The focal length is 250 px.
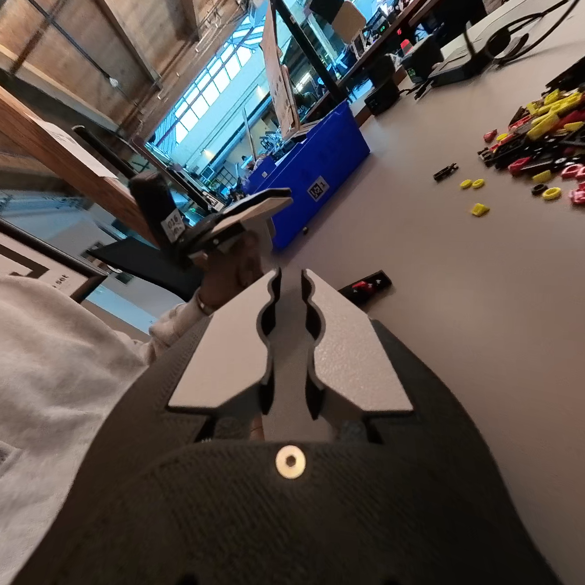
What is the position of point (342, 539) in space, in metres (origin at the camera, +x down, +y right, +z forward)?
(0.041, 0.008, 0.041)

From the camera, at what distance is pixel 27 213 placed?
3834 mm

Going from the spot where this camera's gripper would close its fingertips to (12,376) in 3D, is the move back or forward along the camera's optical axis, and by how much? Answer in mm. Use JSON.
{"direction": "forward", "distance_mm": 54}

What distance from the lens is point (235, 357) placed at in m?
0.078

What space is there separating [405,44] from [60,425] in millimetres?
4025

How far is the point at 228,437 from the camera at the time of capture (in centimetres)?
5.7

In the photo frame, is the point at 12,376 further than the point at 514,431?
Yes

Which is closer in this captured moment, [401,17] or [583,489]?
[583,489]

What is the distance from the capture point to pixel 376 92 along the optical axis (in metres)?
0.607

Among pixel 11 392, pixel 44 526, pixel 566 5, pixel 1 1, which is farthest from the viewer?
pixel 1 1

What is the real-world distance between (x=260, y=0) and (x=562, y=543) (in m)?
7.036

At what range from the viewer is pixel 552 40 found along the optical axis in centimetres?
27.0

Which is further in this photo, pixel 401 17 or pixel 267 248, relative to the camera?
pixel 401 17

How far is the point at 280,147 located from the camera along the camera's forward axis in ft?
15.931

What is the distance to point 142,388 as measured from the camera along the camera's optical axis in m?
0.069

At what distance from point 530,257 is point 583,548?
5.08 inches

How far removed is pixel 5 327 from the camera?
0.798 ft

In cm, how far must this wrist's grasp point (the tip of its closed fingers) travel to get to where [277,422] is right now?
13.4

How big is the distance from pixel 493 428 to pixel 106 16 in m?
5.549

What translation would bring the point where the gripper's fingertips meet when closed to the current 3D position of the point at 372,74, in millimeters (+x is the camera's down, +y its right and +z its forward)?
(-546, 206, 479)

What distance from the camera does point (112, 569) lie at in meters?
0.038

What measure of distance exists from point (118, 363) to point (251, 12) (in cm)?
710.9

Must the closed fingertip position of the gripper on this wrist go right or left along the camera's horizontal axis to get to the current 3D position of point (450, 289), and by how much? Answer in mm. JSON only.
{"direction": "right", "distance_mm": 107}

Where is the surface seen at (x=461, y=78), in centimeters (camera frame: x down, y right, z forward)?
(-33.4, 26.3, 38.3)

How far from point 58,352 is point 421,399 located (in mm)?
330

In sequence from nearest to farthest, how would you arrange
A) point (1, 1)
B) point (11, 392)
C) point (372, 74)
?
point (11, 392), point (372, 74), point (1, 1)

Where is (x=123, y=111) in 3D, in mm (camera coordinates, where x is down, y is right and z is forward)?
(-3651, -3399, 4947)
